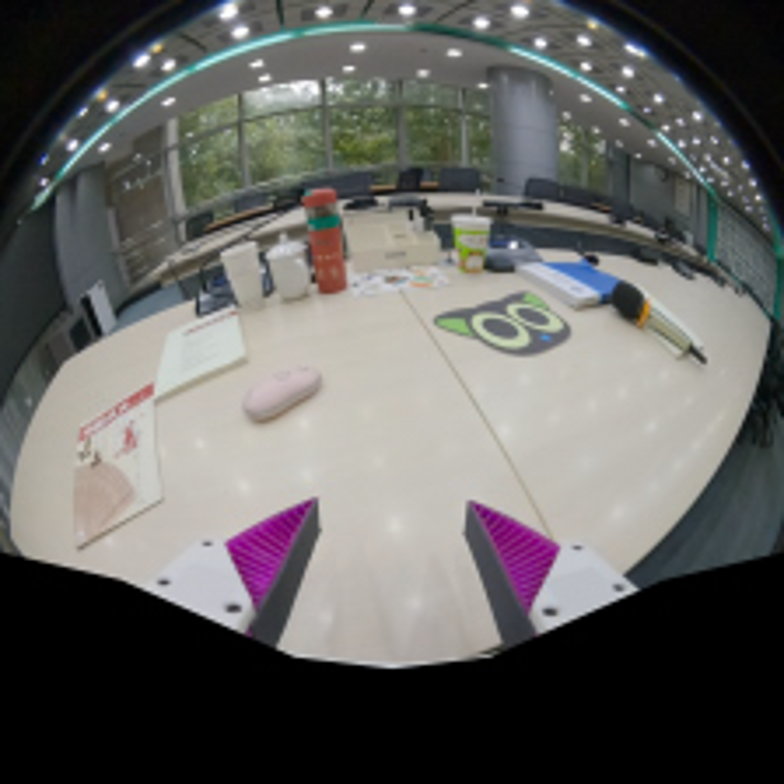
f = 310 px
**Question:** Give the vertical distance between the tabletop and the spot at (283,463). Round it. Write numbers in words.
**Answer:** Zero centimetres

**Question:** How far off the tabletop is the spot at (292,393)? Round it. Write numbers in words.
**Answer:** Two centimetres

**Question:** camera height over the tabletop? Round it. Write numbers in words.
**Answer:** Twenty-five centimetres

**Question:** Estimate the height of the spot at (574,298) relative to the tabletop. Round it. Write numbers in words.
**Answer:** Two centimetres

